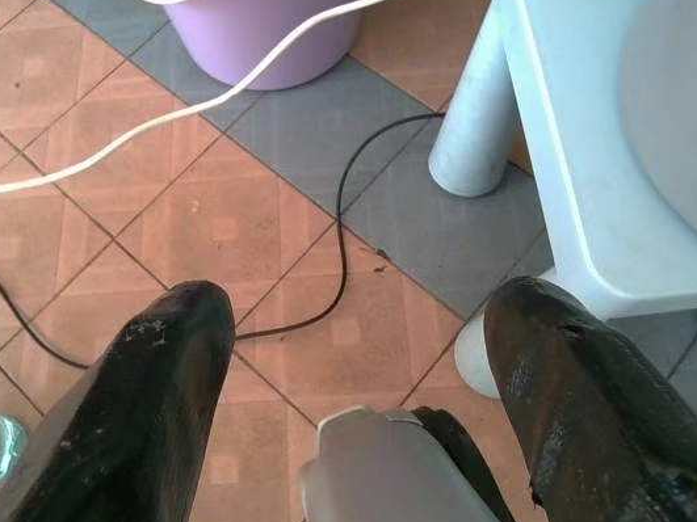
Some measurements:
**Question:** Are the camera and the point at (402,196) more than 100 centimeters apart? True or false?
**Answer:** False.

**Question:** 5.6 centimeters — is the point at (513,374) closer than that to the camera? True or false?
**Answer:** False.

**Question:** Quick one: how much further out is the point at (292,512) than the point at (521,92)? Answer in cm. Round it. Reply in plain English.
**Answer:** Along the optical axis, the point at (292,512) is offset behind the point at (521,92) by 17 centimeters.

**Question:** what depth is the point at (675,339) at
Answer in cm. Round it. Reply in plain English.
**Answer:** The camera depth at the point at (675,339) is 59 centimeters.

